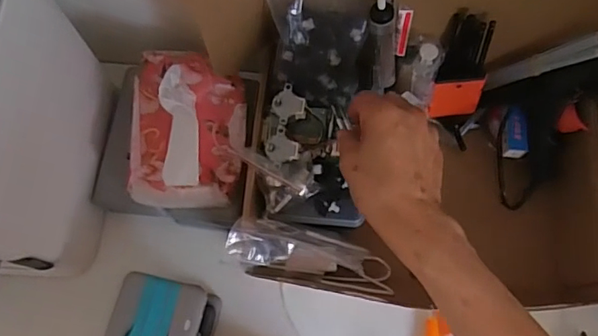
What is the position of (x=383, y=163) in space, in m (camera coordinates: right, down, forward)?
(0.057, -0.003, 0.344)

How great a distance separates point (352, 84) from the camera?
0.469 meters

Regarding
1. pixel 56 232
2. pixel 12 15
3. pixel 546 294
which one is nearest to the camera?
pixel 12 15

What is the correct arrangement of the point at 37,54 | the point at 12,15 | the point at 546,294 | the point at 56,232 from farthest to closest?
the point at 546,294 > the point at 56,232 > the point at 37,54 > the point at 12,15

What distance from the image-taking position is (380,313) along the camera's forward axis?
1.574 feet

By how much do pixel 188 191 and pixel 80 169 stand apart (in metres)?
0.103

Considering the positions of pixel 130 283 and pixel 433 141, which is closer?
pixel 433 141

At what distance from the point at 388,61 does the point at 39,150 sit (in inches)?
11.32

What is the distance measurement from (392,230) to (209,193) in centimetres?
17.5

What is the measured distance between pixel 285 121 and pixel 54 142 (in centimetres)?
18.6

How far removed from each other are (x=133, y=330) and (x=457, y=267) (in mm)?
248

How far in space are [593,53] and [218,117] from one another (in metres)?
0.323

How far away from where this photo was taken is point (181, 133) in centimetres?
41.3

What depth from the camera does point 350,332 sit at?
478 millimetres

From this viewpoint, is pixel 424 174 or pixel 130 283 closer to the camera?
pixel 424 174

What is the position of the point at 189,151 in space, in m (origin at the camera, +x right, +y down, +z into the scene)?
(-0.087, -0.013, 0.409)

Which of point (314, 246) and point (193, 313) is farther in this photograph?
point (314, 246)

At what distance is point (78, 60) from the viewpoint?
17.50 inches

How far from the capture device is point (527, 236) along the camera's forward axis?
19.74 inches

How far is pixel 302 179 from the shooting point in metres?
0.442

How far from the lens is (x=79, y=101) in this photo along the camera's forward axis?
45.0 cm

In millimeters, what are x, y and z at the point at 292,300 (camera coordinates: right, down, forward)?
(-6, 125, 484)

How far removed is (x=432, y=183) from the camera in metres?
0.356
